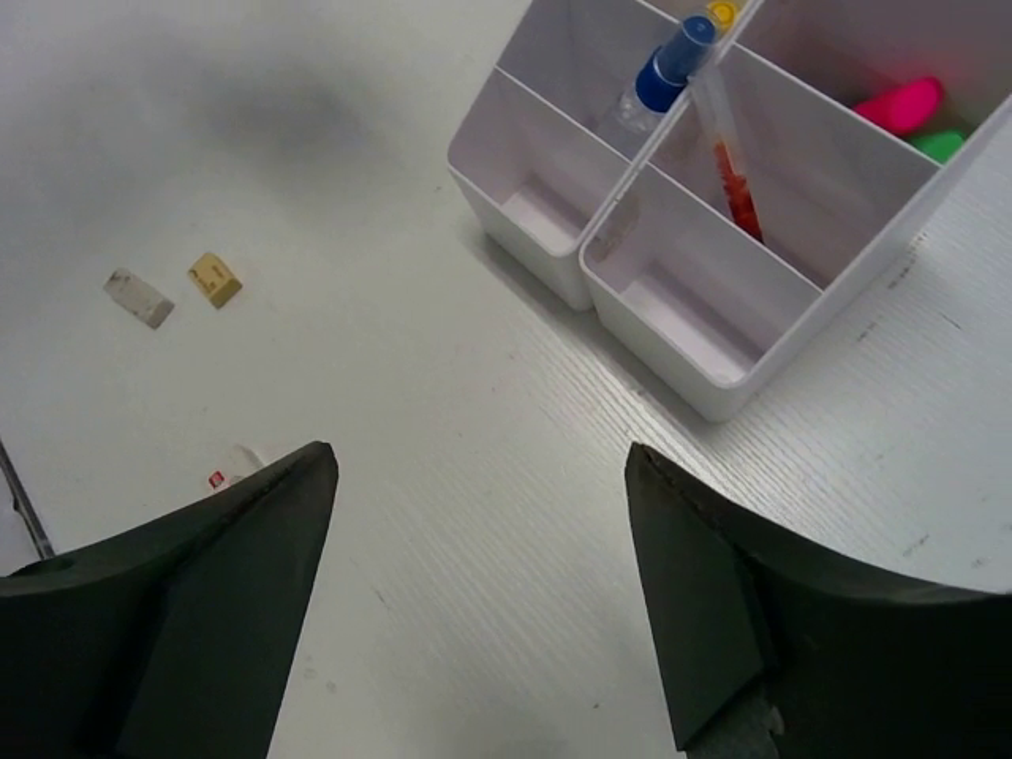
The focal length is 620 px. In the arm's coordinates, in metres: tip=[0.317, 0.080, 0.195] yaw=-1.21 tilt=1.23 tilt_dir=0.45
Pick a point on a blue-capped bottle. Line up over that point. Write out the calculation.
Blue-capped bottle: pixel (634, 117)
Where the gripper would land: (579, 533)
Error right in the image ≈ 0.043 m
Error up in the image ≈ 0.175 m
Image right, in the arm's axes = (cos(yaw), sin(yaw)) = (cos(-1.21), sin(-1.21)) = (0.353, -0.936)
Image up, in the arm's axes = (-sin(yaw), cos(yaw)) = (0.936, 0.353)
Move = error right * image right + error up * image up = 0.043 * (0.353, -0.936) + 0.175 * (0.936, 0.353) = (0.179, 0.022) m
Goal = tip + move = (0.317, 0.080) + (0.179, 0.022) = (0.496, 0.102) m
Length of the move = sqrt(0.179^2 + 0.022^2) = 0.180 m
Lined up already (within 0.02 m)? 0.180 >= 0.02, so no
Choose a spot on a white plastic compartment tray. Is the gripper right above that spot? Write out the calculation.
White plastic compartment tray: pixel (638, 241)
Where the gripper would land: (579, 533)
Error right in the image ≈ 0.040 m
Error up in the image ≈ 0.139 m
Image right, in the arm's axes = (cos(yaw), sin(yaw)) = (cos(-1.21), sin(-1.21)) = (0.353, -0.936)
Image up, in the arm's axes = (-sin(yaw), cos(yaw)) = (0.936, 0.353)
Move = error right * image right + error up * image up = 0.040 * (0.353, -0.936) + 0.139 * (0.936, 0.353) = (0.144, 0.012) m
Goal = tip + move = (0.317, 0.080) + (0.144, 0.012) = (0.461, 0.092) m
Length of the move = sqrt(0.144^2 + 0.012^2) = 0.144 m
Lined up (within 0.02 m)? 0.144 >= 0.02, so no
